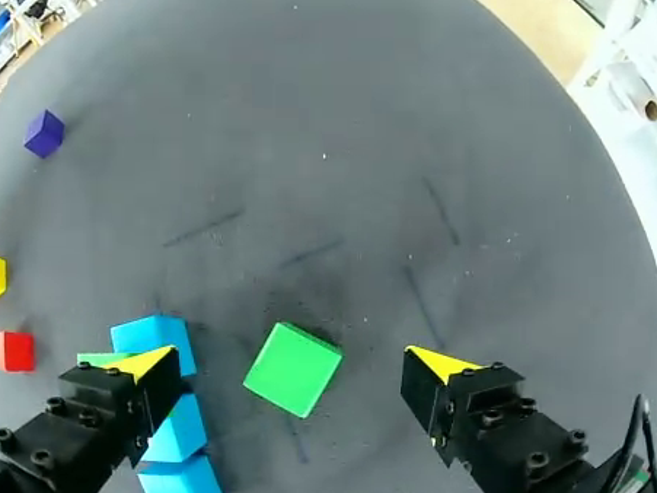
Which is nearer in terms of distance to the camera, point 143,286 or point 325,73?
point 143,286

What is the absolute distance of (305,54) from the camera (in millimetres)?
194

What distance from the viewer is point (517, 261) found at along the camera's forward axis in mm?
147

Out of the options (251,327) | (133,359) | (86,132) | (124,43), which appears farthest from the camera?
(124,43)

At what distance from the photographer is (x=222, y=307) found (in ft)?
0.490

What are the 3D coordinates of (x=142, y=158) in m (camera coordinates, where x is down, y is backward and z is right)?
(-0.061, -0.178, -0.127)

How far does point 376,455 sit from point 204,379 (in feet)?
0.313

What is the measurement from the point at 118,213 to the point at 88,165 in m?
0.067

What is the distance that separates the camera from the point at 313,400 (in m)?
0.110

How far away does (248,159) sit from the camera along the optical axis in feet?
0.564

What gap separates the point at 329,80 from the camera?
0.186 m

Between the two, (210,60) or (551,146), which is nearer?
(551,146)

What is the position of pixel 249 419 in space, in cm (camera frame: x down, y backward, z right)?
(8.7, -13.3, -3.8)

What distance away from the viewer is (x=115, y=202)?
0.559ft

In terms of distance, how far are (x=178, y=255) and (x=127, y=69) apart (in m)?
0.210

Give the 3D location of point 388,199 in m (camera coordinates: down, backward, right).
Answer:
(-0.025, -0.161, 0.032)

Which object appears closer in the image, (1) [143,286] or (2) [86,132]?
(1) [143,286]

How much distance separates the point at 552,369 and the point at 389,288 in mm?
111

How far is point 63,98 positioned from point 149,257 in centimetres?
25.5

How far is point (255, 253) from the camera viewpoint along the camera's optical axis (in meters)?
0.156

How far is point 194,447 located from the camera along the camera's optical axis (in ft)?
0.377

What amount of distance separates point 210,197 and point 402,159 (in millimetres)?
112

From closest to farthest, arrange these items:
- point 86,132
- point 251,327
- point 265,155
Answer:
1. point 251,327
2. point 265,155
3. point 86,132
